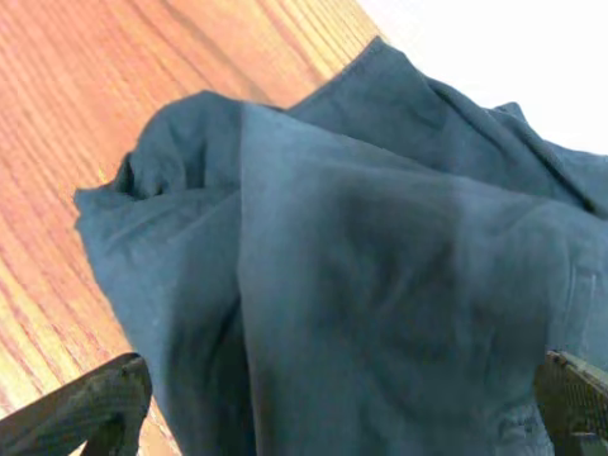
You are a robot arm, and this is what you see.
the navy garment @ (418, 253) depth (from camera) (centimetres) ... 24.3
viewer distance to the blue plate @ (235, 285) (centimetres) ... no blue plate in this image
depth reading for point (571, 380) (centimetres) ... 7.7
